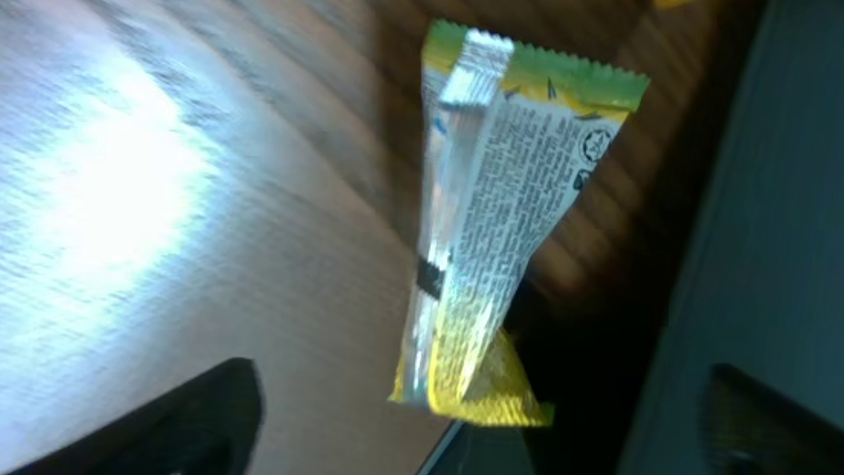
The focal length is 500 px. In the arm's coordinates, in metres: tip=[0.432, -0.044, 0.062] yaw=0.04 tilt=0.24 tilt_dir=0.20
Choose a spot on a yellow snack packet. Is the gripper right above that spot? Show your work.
Yellow snack packet: pixel (528, 106)
Where the gripper would land: (434, 268)
Error right in the picture ~ 0.024 m
Error up in the picture ~ 0.044 m
Picture right, in the arm's axes = (cos(yaw), sin(yaw)) = (cos(0.04), sin(0.04)) = (0.999, 0.040)
Picture up, in the arm's axes = (-sin(yaw), cos(yaw)) = (-0.040, 0.999)
Move = error right * picture right + error up * picture up = 0.024 * (0.999, 0.040) + 0.044 * (-0.040, 0.999) = (0.022, 0.045) m
Target = tip + move = (0.432, -0.044) + (0.022, 0.045) = (0.454, 0.001) m
Length of the move = sqrt(0.022**2 + 0.045**2) = 0.050 m
Lined up (within 0.02 m)? 0.050 >= 0.02, so no
